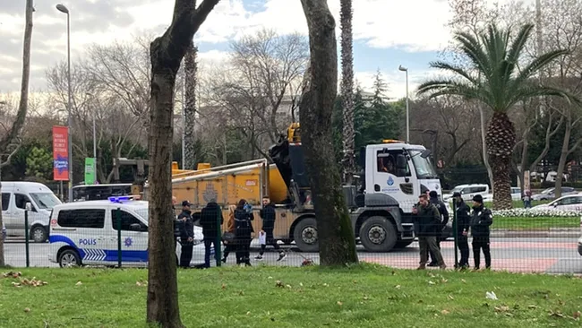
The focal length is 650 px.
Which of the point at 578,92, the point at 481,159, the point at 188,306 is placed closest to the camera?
the point at 188,306

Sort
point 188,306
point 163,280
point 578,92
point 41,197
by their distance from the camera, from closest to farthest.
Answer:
point 163,280 < point 188,306 < point 41,197 < point 578,92

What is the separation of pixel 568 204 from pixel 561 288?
2071cm

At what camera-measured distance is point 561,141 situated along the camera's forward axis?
174ft

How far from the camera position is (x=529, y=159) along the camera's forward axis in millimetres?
56906

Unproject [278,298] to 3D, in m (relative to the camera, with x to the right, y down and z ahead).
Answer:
(-0.16, 1.81, 8.68)

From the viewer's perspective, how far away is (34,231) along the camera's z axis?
25.5m

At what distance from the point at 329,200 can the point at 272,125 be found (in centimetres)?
2867

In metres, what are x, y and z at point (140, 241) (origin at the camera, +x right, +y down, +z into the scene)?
(-3.40, 1.75, 14.55)

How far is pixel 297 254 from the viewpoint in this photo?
17.4 m

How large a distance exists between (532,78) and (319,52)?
25.7 meters

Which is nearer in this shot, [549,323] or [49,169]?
[549,323]

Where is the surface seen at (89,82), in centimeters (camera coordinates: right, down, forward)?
(-1500, -608, 4791)

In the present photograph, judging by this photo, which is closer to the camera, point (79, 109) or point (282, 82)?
point (282, 82)

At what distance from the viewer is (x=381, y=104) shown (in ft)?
188

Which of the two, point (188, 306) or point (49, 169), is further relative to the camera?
point (49, 169)

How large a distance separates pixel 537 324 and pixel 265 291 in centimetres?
380

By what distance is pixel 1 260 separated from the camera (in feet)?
45.8

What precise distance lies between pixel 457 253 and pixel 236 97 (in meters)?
30.1

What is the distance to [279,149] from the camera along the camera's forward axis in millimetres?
18875

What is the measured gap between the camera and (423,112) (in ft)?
202

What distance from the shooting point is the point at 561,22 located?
35344 mm

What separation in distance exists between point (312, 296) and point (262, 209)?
28.7 feet
